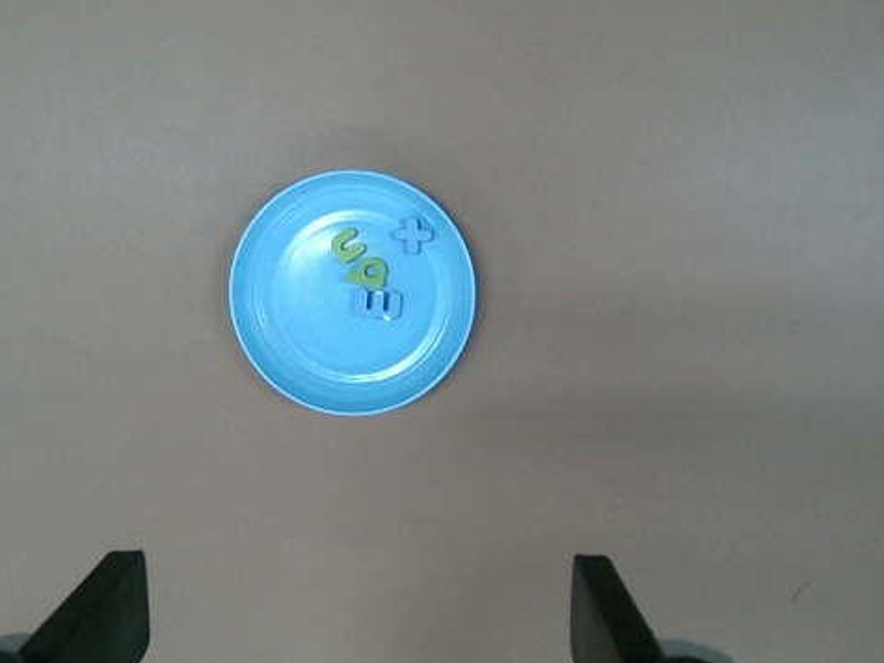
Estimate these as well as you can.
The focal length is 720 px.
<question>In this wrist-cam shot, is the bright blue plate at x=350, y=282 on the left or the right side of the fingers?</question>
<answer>left</answer>
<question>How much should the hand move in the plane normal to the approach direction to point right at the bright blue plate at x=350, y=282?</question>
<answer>left 3.5 cm, up 5.7 cm</answer>
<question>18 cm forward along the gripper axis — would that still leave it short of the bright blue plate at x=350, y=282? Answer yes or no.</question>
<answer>yes</answer>
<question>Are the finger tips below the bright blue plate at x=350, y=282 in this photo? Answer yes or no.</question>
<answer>yes</answer>
